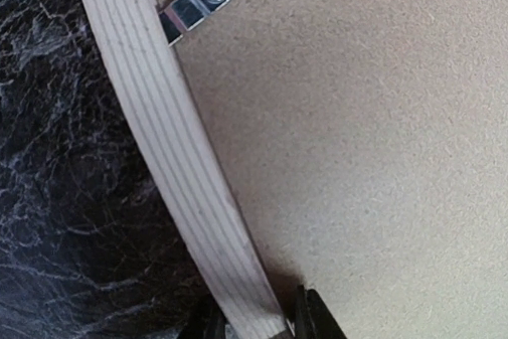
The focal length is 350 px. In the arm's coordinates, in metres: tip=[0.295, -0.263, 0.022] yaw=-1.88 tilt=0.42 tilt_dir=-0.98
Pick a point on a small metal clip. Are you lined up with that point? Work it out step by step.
Small metal clip: pixel (192, 6)
Where the gripper would land: (260, 305)
Offset right in the picture ≈ -0.015 m
Offset up in the picture ≈ 0.086 m
Picture right, in the arm's axes = (cos(yaw), sin(yaw)) = (cos(-1.88), sin(-1.88)) = (-0.304, -0.953)
Picture up, in the arm's axes = (-sin(yaw), cos(yaw)) = (0.953, -0.304)
Move = offset right × picture right + offset up × picture up = -0.015 × (-0.304, -0.953) + 0.086 × (0.953, -0.304) = (0.087, -0.012) m
Goal = tip + move = (0.295, -0.263) + (0.087, -0.012) = (0.382, -0.275) m
Distance to move = √(0.087² + (-0.012)²) = 0.088 m
Lined up (within 0.02 m)? 0.088 ≥ 0.02, so no
